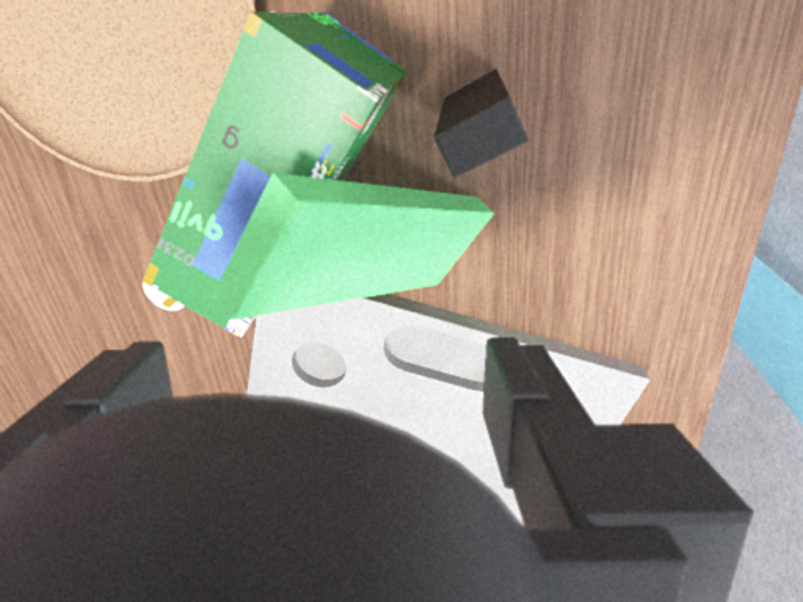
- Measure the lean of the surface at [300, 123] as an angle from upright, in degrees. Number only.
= 90
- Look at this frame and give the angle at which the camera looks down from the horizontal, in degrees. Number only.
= 59
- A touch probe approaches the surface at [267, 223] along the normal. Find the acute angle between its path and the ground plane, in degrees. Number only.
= 55
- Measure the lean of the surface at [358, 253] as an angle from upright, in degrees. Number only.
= 35
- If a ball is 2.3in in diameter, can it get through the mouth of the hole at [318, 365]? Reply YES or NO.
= NO
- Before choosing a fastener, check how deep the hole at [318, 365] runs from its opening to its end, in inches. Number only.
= 0.3
